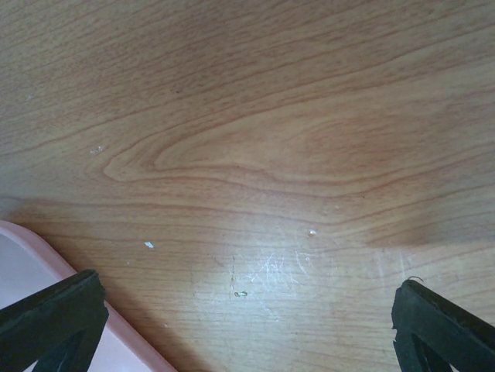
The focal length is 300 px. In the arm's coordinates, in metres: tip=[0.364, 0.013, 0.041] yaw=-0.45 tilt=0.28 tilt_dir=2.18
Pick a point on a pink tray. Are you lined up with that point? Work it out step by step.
Pink tray: pixel (32, 266)
Where the gripper would land: (270, 245)
Offset right in the picture ≈ -0.123 m
Offset up in the picture ≈ -0.027 m
Picture right, in the arm's axes = (cos(yaw), sin(yaw)) = (cos(-0.45), sin(-0.45)) = (0.900, -0.435)
Picture up, in the arm's axes = (-sin(yaw), cos(yaw)) = (0.435, 0.900)
Move = offset right × picture right + offset up × picture up = -0.123 × (0.900, -0.435) + (-0.027) × (0.435, 0.900) = (-0.122, 0.029) m
Target = tip + move = (0.364, 0.013) + (-0.122, 0.029) = (0.242, 0.042) m
Length of the move = √((-0.122)² + 0.029²) = 0.125 m
Lined up (within 0.02 m)? 0.125 ≥ 0.02, so no
